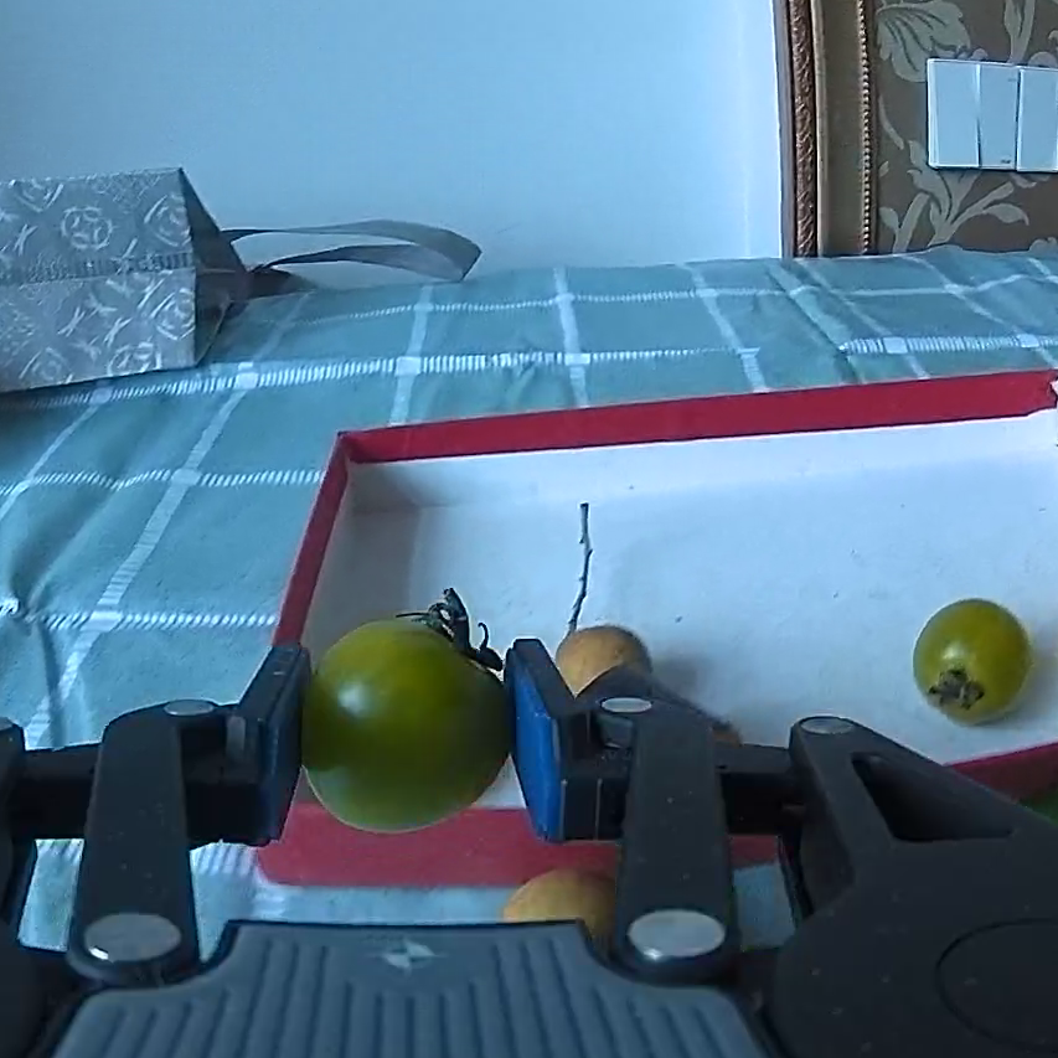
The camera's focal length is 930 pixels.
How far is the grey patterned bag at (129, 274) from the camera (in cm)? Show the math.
Actual span ≈ 11.4 cm
Edge pixels: (121, 173), (137, 371)
Span in pixels = √((137 - 121)² + (371 - 173)²) = 199 px
Distance = focal length · actual span / span in pixels = 930 · 11.4 / 199 = 53.3 cm
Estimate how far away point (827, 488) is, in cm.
33.3
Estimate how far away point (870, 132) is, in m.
0.641
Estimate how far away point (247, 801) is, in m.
0.097
